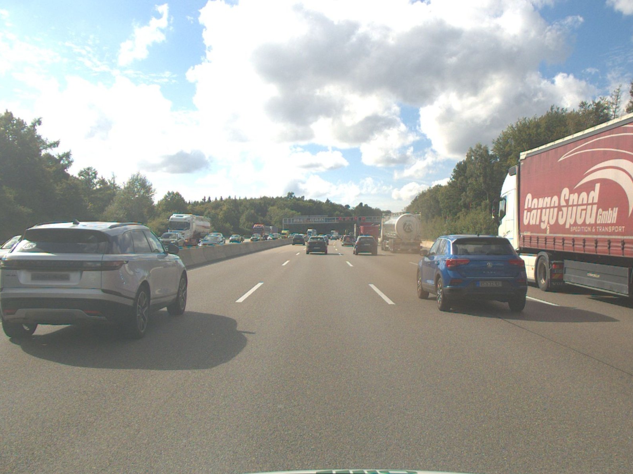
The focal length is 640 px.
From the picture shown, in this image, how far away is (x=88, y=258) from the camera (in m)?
7.77

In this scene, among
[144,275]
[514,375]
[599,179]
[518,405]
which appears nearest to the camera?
[518,405]

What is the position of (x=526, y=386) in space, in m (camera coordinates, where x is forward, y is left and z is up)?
(6.54, -2.17, -1.47)

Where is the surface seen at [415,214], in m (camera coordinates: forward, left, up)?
(56.30, -8.82, 1.88)

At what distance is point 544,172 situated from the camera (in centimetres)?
1829

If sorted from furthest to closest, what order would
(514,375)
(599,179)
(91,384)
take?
(599,179) → (514,375) → (91,384)

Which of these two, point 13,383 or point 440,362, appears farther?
point 440,362

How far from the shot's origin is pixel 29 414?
621 cm

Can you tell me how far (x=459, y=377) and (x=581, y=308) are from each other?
7.86 metres

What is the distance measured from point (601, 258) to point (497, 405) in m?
11.6

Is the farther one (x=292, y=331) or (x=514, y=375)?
(x=292, y=331)

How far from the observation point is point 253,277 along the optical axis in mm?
22911

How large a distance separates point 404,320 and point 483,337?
2247mm

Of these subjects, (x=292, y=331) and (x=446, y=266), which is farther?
(x=446, y=266)

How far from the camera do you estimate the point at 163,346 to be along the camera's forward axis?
8.80m

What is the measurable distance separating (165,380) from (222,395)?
0.94 meters

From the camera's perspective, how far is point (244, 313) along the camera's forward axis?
12.6 meters

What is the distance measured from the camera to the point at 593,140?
15.1 meters

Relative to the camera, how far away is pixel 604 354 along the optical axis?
831 cm

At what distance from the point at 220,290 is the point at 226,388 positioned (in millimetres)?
11596

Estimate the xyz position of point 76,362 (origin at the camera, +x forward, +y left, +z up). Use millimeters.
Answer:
(7679, 2852, -1419)

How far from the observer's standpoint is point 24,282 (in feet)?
22.7

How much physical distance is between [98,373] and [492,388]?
427 centimetres
